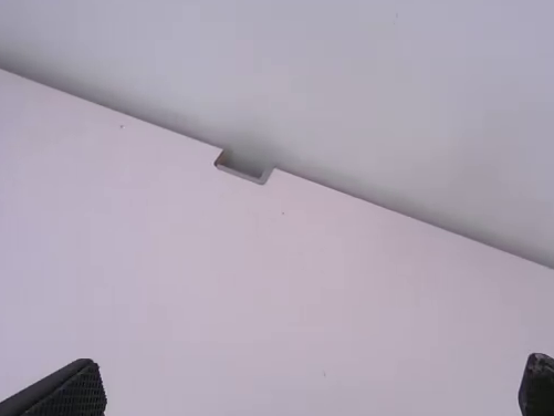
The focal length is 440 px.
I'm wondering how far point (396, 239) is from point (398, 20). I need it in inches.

Approximately 8.7 in.

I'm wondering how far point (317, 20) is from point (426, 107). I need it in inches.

Approximately 5.1 in.

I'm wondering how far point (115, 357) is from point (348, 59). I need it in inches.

Approximately 13.1 in.

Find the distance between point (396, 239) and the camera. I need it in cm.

46.6 cm or so.

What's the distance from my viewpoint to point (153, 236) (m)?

I'd estimate 0.441 m.

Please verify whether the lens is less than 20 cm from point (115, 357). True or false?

False

